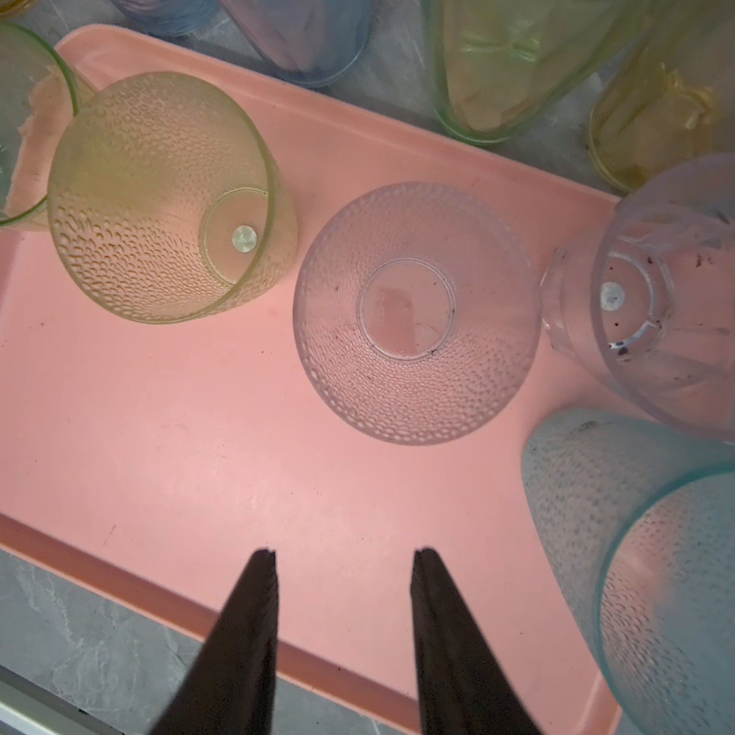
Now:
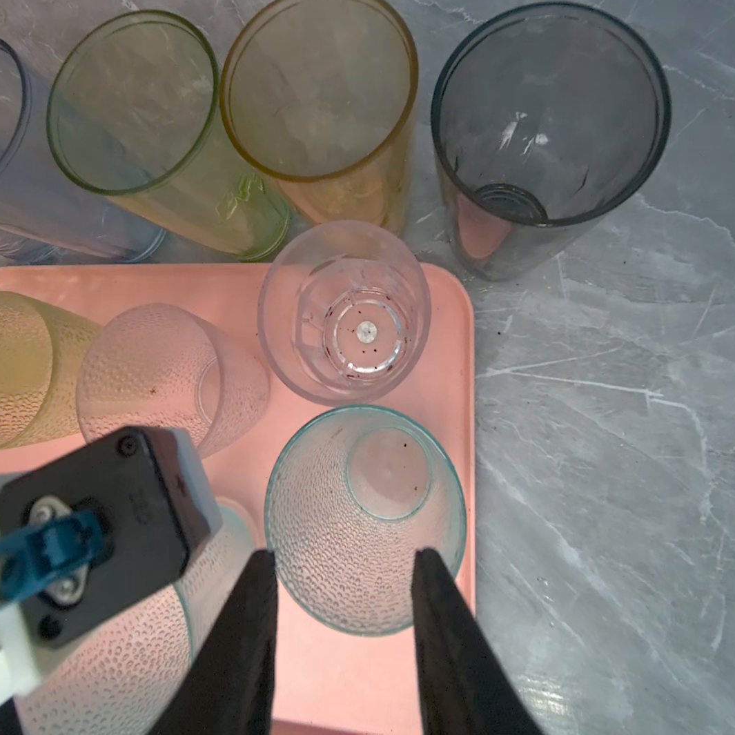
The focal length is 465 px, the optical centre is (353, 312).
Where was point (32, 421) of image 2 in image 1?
[219, 303]
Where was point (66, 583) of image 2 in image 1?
moved
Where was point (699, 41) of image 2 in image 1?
out of view
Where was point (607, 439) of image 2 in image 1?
out of view
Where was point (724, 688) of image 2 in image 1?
out of view
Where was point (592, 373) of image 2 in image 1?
out of view
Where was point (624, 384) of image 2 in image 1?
out of view
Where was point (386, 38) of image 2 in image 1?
out of view
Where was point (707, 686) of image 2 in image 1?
out of view
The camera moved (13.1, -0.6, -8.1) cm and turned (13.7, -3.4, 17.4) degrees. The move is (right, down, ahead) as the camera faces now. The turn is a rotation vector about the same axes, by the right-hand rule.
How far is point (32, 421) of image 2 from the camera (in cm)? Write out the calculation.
Match in image 1: (219, 303)
Lens distortion: small
Without the rotation = (219, 303) rotated by (-13.7, 3.4, -17.4) degrees = (265, 451)
Parallax in x = 265 − 32 = 233 px
Pixels from centre = 265 − 353 = -88 px
Depth = (focal length × move right − pixels from centre × move ahead) / parallax = (465 × 13.1 − (-88) × (-8.1)) / 233 = (6091.5 − 712.8) / 233 = 5378.7 / 233 = 23.1 cm
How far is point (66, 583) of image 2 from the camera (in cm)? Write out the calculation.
Match in image 1: it moved, so can't triangulate
Depth by eye ≈ 9.3 cm
